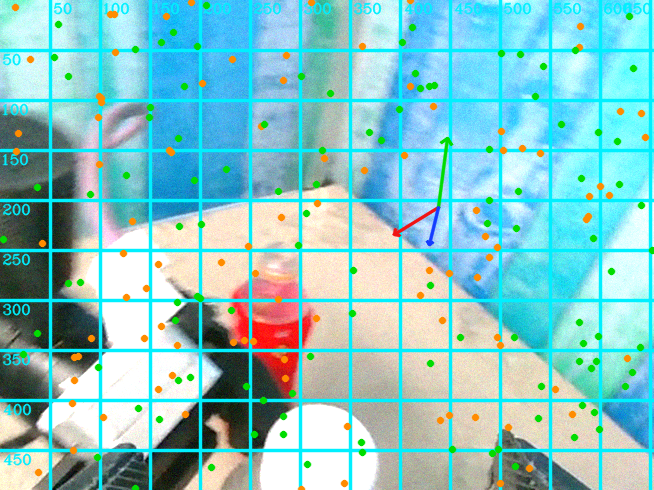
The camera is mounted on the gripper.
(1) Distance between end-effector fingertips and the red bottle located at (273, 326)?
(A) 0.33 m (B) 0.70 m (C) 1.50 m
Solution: A
